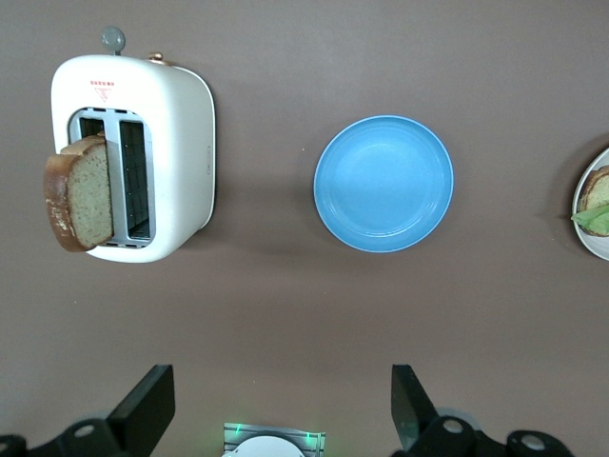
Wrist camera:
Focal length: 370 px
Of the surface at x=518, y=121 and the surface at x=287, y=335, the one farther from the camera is the surface at x=287, y=335.
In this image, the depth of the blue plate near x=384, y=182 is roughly 0.542 m.
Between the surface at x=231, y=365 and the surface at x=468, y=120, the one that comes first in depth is the surface at x=468, y=120.
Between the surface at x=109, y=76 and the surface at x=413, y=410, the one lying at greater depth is the surface at x=109, y=76.
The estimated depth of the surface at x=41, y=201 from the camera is 0.576 m.
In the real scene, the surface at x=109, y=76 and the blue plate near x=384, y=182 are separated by 0.367 m, point to point.
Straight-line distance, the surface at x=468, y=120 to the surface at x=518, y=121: 0.069 m.
